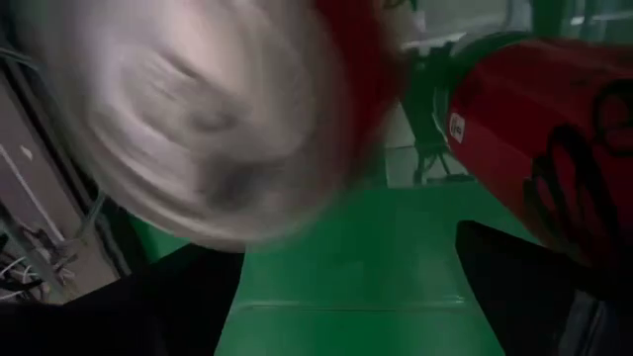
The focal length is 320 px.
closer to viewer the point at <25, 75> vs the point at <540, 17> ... the point at <540, 17>
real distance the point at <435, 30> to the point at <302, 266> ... 18 cm
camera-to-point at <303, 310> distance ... 26 cm
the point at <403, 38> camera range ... 16 cm
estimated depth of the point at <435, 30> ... 15 cm
